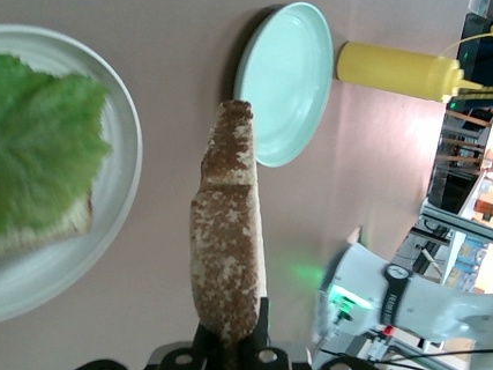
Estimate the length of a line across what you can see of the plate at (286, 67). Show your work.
Real size ≈ 19.8 cm
Edge pixels: (263, 163), (303, 2)
Size in pixels = √((303 - 263)² + (163 - 2)²) = 166 px
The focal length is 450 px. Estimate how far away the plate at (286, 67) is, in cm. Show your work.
Depth = focal length · real size / size in pixels = 450 · 19.8 / 166 = 53.7 cm
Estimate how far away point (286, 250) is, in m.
0.73
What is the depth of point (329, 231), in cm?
87.4
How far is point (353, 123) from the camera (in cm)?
82.3
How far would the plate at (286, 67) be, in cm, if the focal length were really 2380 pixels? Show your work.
Depth = focal length · real size / size in pixels = 2380 · 19.8 / 166 = 283.9 cm
